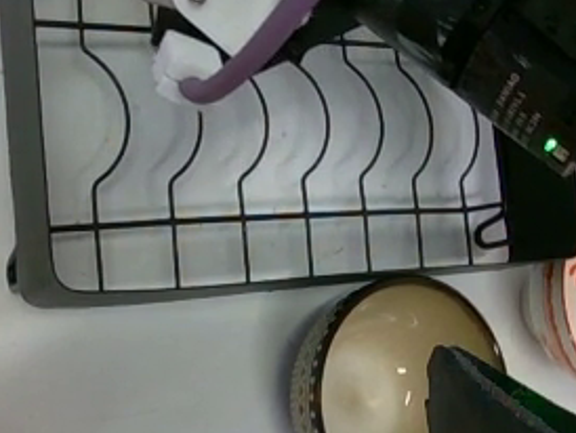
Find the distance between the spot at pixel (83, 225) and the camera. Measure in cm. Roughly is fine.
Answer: Estimated at 35 cm.
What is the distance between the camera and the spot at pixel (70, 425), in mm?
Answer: About 347 mm from the camera.
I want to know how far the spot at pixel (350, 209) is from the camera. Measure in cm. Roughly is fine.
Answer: 42 cm or so.
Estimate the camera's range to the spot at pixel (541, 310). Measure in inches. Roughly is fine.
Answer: Depth: 19 in.
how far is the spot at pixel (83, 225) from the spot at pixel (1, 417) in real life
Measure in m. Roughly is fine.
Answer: They're about 0.09 m apart.
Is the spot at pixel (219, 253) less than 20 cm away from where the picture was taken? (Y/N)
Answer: N
